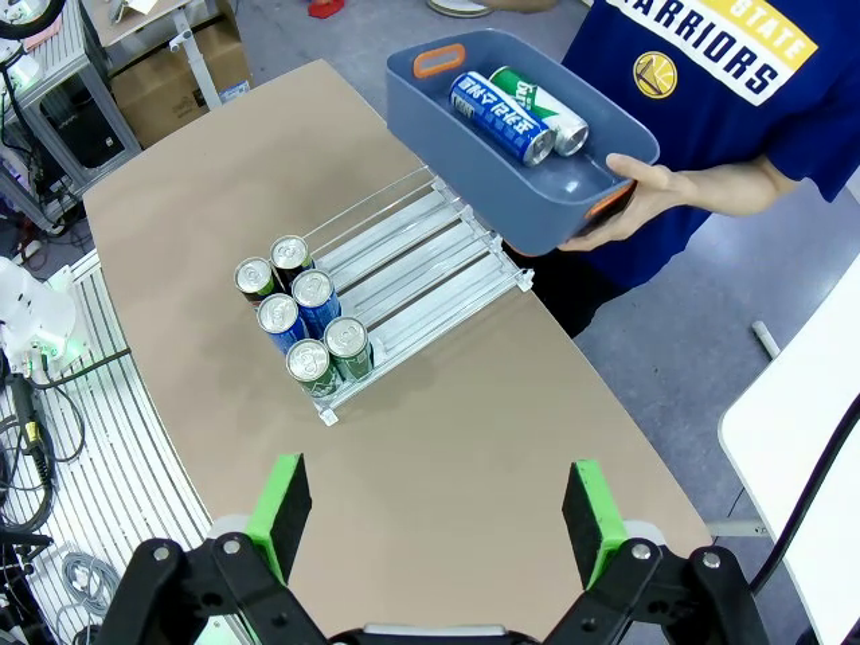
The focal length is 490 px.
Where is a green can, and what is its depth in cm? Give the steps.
Pixel: (347, 343)
Opposite edges: (332, 356), (367, 339)
Size in pixels = √((367 − 332)² + (356 − 339)²) = 39 px
True size ≈ 4.6 cm
Distance = focal length × true size / size in pixels = 490 × 4.6 / 39 = 57.8 cm
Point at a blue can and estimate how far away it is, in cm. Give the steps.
Pixel: (315, 294)
Opposite edges: (300, 310), (336, 295)
Size in pixels = √((336 − 300)² + (310 − 295)²) = 39 px
True size ≈ 4.8 cm
Distance = focal length × true size / size in pixels = 490 × 4.8 / 39 = 60.3 cm
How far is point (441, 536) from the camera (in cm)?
62.5
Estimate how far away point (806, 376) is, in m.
0.732
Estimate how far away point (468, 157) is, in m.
0.466
